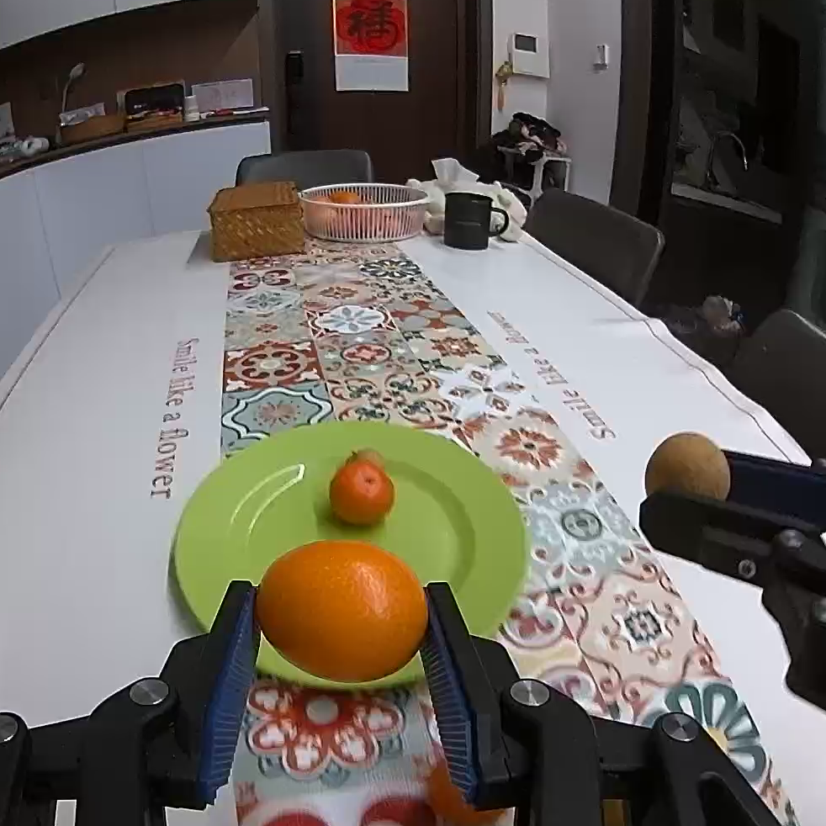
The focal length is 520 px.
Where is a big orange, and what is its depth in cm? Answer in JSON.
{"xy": [342, 609], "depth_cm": 9.9}
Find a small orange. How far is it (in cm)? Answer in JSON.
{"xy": [362, 491], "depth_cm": 31.8}
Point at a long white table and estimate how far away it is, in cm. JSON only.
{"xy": [50, 441], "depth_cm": 43.5}
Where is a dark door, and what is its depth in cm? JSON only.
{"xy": [440, 61], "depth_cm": 177.9}
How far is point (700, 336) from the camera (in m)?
1.757
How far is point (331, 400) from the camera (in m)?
0.464
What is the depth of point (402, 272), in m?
0.738
